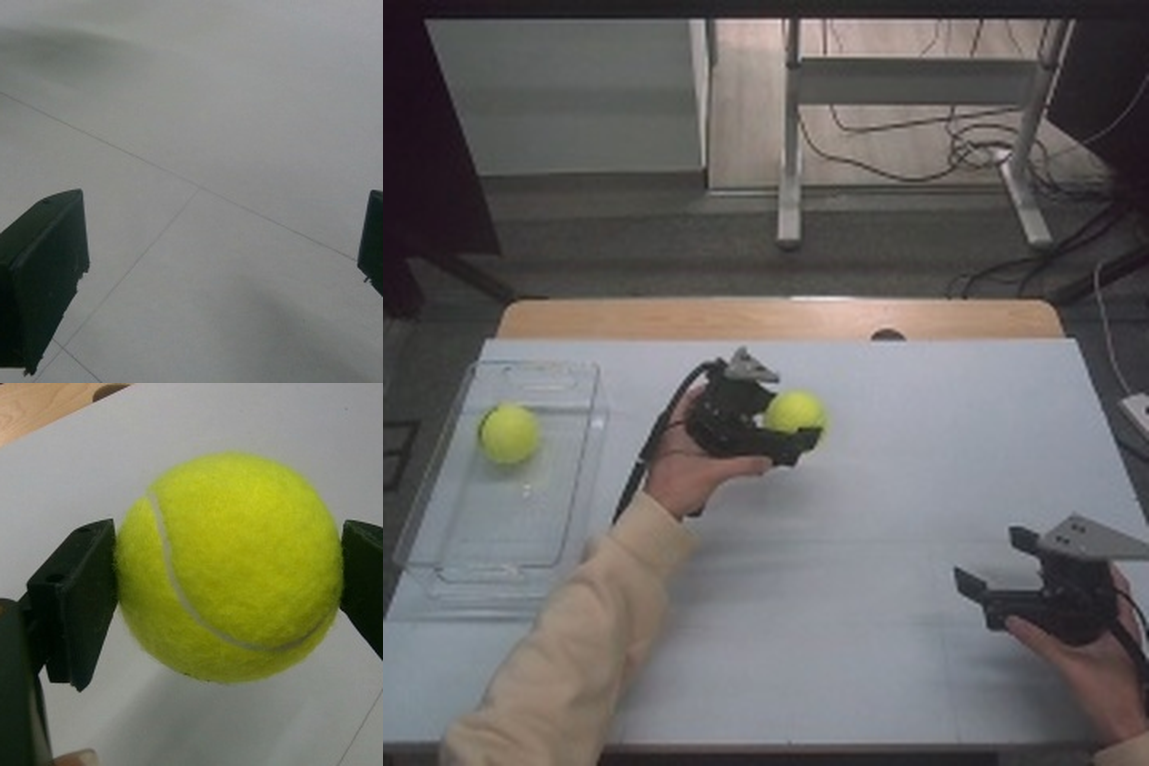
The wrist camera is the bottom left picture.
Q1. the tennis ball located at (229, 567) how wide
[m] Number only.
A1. 0.068

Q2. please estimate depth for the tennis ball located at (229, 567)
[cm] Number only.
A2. 8.9

